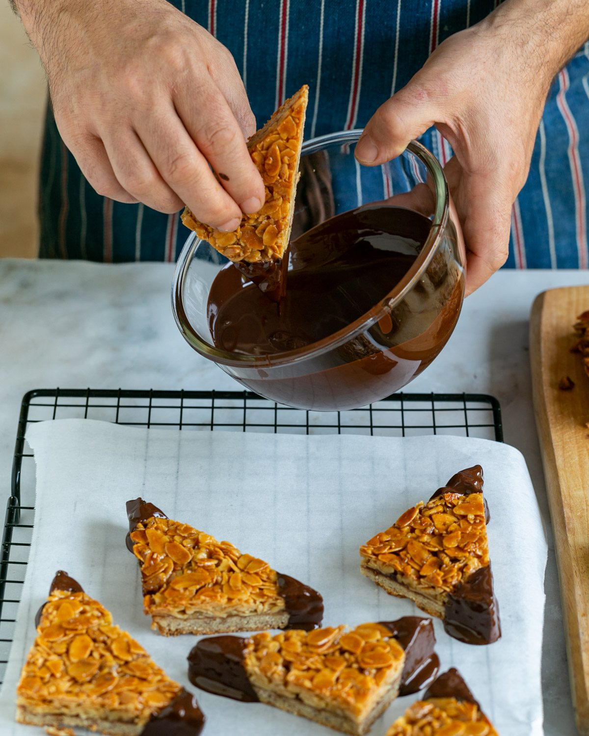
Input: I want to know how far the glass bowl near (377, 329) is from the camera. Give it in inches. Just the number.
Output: 24.8
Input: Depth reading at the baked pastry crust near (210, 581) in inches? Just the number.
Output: 27.3
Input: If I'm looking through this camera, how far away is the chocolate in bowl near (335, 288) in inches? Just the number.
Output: 26.6
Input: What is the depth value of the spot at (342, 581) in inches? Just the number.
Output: 27.8
